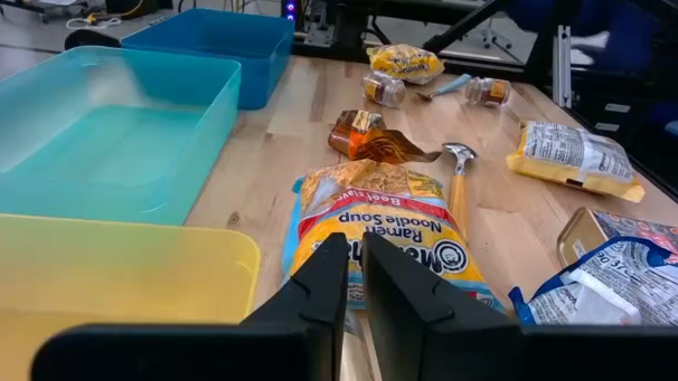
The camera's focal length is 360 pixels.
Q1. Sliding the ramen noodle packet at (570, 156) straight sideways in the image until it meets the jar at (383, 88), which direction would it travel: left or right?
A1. left

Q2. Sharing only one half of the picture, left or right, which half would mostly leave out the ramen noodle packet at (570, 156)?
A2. left

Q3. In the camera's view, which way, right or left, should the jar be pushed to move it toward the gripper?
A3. left

